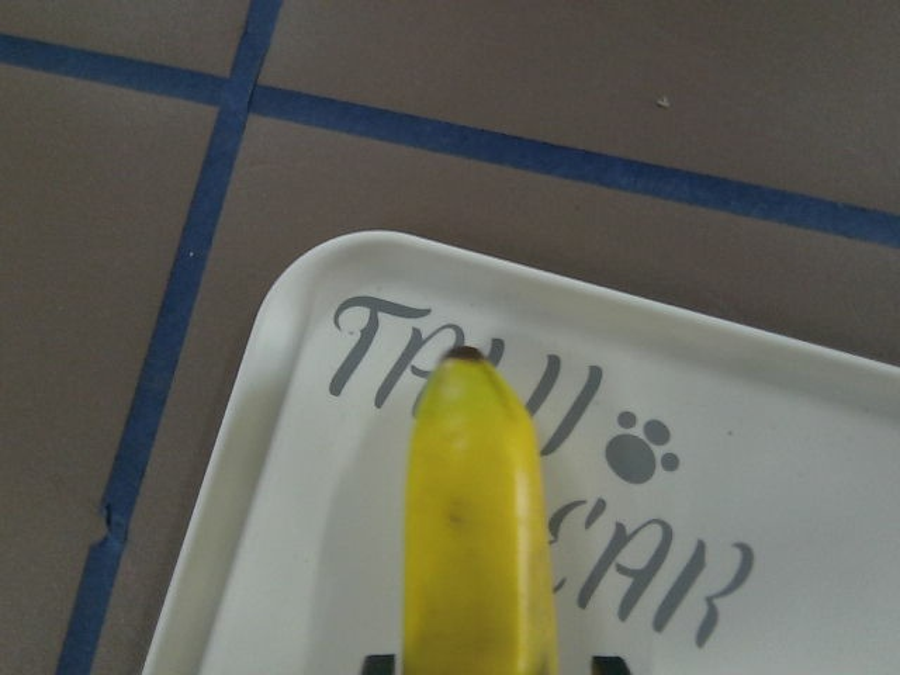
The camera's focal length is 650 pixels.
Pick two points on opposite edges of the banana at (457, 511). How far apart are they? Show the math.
Physical size: about 3.3 cm
Endpoints: (405, 511), (544, 511)
Size in pixels = 544 - 405 = 139 px
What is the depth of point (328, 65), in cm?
20.2
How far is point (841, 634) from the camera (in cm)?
16.9
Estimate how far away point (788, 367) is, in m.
0.175
